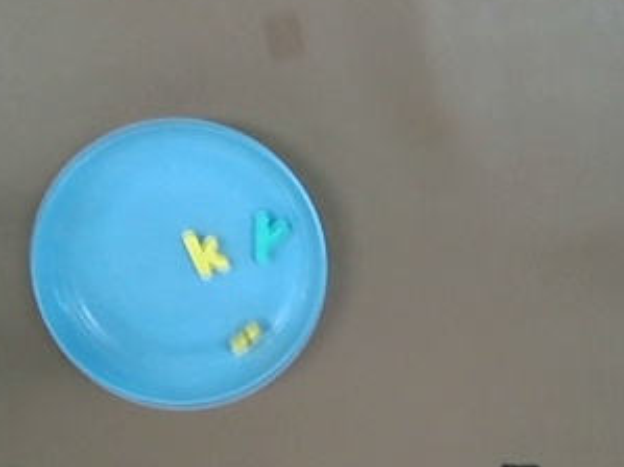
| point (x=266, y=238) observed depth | 55.8 cm |
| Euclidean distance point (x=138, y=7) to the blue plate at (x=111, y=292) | 19.7 cm |
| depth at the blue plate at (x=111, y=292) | 56.7 cm |
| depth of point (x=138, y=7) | 53.6 cm |
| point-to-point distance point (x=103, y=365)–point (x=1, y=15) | 24.8 cm |
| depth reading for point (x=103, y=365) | 56.5 cm |
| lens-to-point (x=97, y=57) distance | 54.2 cm |
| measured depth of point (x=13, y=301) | 57.3 cm |
